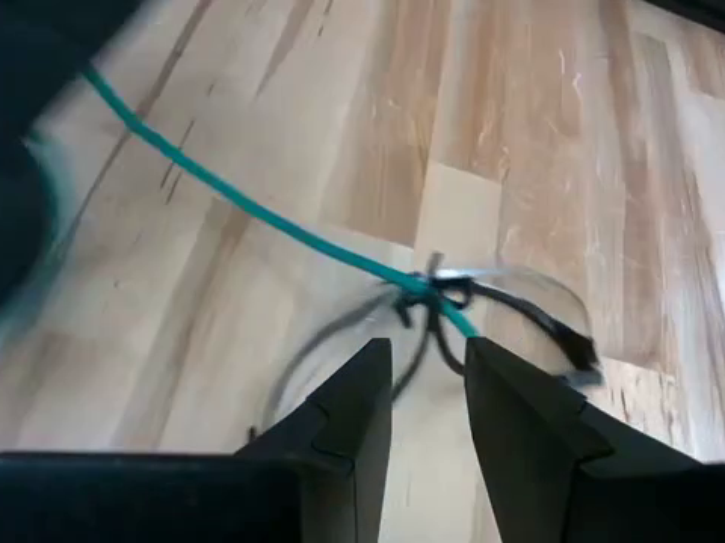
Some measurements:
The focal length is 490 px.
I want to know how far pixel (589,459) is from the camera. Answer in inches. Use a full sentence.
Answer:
The estimated depth of pixel (589,459) from the camera is 2.2 inches.
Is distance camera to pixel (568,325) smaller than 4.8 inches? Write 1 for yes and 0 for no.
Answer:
0
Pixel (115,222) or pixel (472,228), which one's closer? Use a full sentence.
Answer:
Measured from the camera, the closer of pixel (472,228) and pixel (115,222) is pixel (115,222).
